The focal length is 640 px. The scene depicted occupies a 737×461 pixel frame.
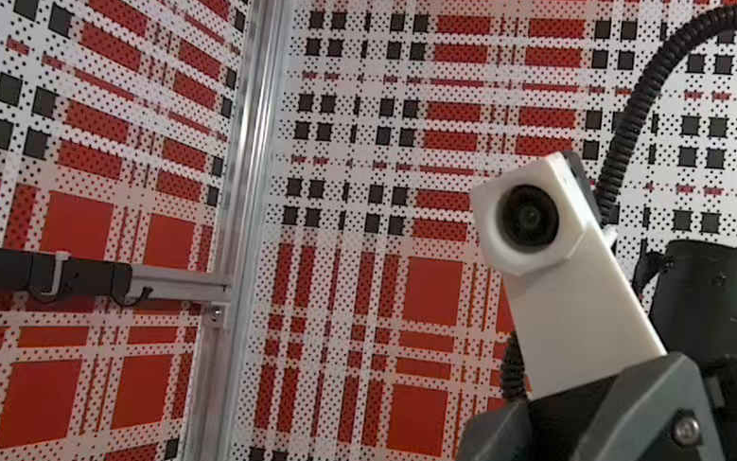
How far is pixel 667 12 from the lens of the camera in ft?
2.230

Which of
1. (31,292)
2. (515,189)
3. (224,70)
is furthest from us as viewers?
(224,70)

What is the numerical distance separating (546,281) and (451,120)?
58.5 cm

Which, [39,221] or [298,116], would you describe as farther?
[298,116]

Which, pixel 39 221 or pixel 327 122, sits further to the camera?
pixel 327 122

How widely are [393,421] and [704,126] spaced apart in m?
0.478

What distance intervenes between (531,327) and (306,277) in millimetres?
628

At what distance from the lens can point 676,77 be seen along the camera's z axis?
0.666 metres

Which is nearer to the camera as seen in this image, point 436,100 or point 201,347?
point 436,100

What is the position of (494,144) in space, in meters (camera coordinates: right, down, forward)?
(0.153, -0.096, 0.749)

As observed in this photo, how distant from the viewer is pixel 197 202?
2.675 feet

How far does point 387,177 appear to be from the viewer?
0.801 m

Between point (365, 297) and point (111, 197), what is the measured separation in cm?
27.4

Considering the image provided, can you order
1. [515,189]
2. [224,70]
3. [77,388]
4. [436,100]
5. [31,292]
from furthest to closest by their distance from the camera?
[224,70], [436,100], [77,388], [31,292], [515,189]

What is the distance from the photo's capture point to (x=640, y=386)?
0.154m

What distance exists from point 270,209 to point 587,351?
0.684 m

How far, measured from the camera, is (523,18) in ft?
2.469

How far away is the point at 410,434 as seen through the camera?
0.749 m

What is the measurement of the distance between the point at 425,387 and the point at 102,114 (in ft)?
1.356

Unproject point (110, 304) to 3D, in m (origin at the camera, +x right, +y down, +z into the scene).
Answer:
(-0.240, 0.069, 0.722)

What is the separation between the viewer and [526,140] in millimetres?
732

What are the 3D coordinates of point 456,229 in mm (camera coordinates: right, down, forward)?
(109, -1, 756)

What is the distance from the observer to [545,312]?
0.695ft
